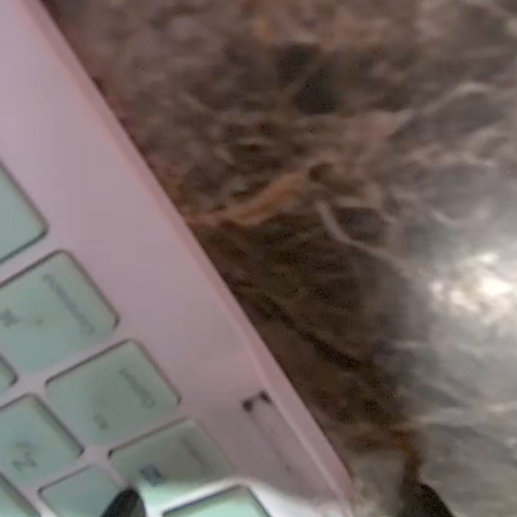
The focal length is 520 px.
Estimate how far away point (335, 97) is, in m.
0.07
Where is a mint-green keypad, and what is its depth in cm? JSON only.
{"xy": [45, 315], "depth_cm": 8.2}
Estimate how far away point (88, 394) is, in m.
0.09
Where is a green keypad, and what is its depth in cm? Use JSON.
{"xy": [18, 434], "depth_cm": 9.1}
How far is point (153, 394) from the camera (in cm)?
8.7
